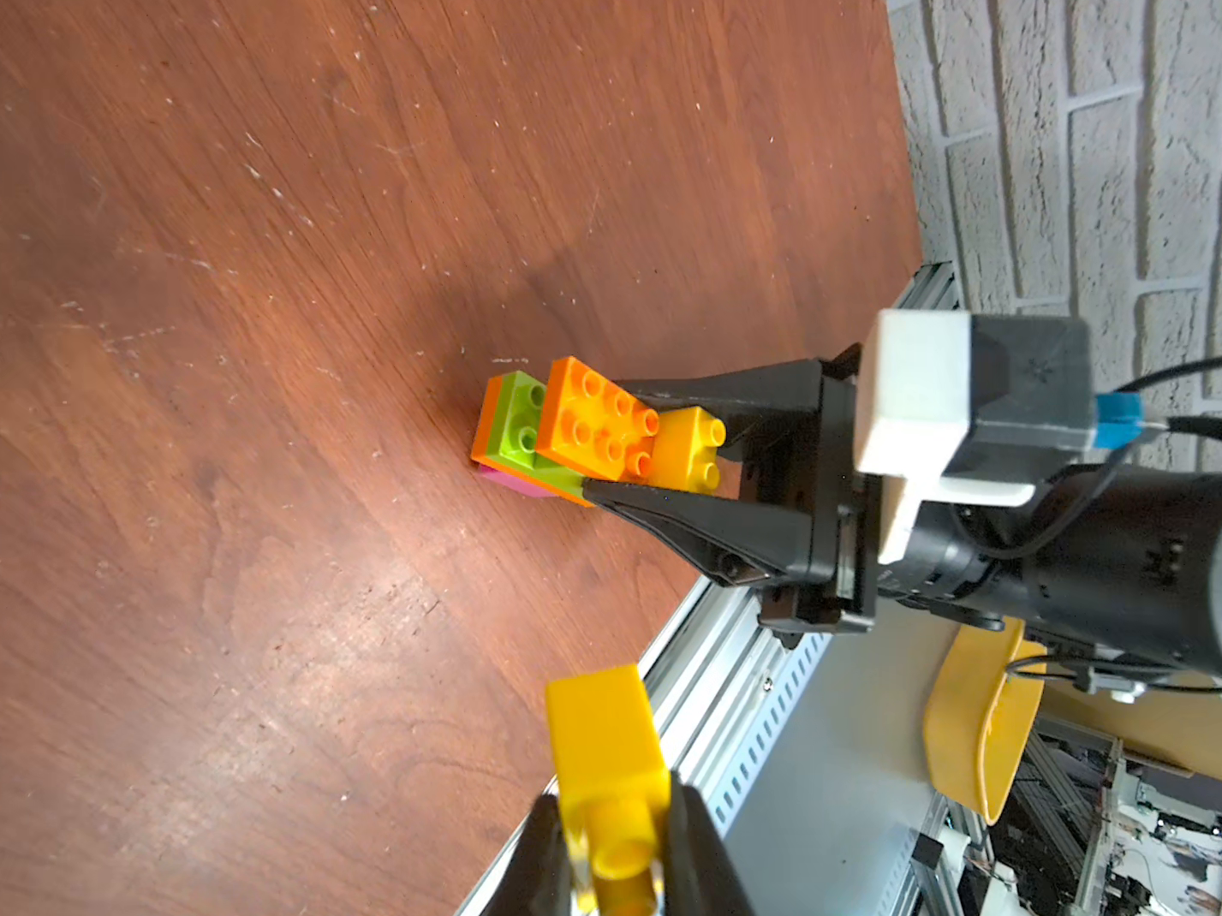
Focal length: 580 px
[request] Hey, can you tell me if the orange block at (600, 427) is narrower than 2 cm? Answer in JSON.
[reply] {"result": false}
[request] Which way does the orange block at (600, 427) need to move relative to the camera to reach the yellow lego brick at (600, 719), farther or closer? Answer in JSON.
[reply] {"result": "closer"}
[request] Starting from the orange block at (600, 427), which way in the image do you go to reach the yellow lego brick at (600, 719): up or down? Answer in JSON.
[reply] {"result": "down"}
